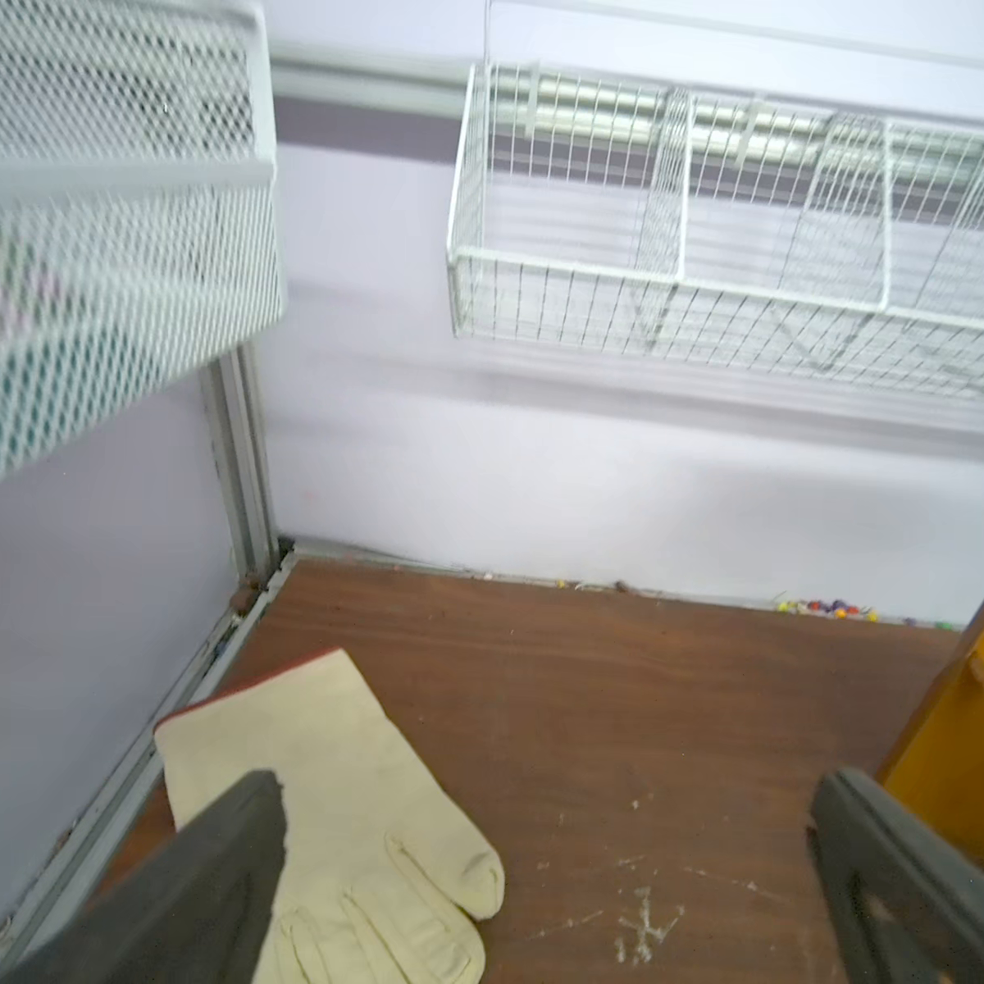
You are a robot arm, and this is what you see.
Prompt: Which way is the cream glove from the fingertips, left or right, and how far?
Response: 8.8 cm left

Prompt: Going 22 cm along the direction the fingers point: short of the cream glove still?
Response: Nope

